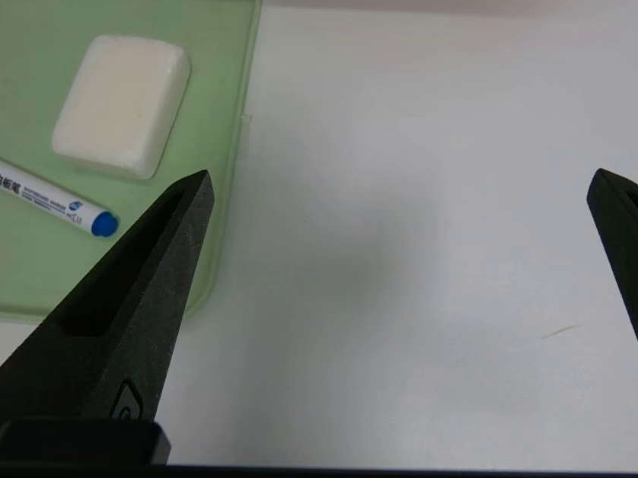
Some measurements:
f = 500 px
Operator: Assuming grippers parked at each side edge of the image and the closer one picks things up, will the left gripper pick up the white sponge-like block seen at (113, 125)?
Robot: yes
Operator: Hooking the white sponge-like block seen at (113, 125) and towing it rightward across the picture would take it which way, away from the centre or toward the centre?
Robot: toward the centre
